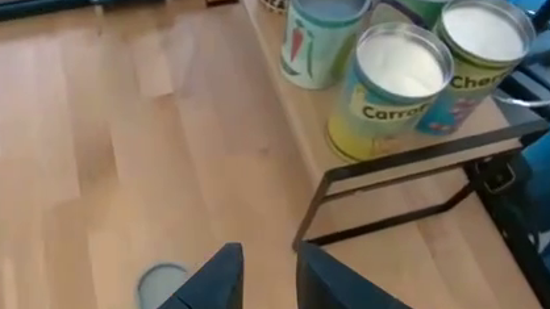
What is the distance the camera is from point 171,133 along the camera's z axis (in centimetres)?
54.7

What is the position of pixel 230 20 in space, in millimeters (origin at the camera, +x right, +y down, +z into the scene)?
(-69, -204, 661)

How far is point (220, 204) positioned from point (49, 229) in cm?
20.1

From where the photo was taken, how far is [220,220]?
49.5 cm

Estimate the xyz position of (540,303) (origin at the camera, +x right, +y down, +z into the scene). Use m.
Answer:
(0.297, 0.168, 0.498)

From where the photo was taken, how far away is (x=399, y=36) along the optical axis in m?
0.329

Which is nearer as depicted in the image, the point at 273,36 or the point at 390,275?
the point at 273,36

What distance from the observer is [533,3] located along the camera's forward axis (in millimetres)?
1780

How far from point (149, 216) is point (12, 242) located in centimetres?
15.8

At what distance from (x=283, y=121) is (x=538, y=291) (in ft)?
1.170

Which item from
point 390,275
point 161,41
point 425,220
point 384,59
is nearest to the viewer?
point 384,59

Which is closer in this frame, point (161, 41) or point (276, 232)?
point (276, 232)

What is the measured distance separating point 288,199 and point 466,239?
0.706 ft

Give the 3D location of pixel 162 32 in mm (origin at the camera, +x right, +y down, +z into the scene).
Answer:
(-169, -182, 633)

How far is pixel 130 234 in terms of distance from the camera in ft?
1.545

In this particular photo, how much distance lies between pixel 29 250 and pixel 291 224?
11.90 inches

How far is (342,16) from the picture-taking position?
36.0 centimetres

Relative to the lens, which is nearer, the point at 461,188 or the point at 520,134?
the point at 520,134

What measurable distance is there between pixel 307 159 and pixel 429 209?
0.231 meters

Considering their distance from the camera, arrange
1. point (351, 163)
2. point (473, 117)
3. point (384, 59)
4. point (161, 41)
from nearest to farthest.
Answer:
point (384, 59)
point (351, 163)
point (473, 117)
point (161, 41)

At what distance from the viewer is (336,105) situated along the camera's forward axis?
0.362 metres

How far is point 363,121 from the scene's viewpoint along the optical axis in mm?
331

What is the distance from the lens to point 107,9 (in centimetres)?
64.3
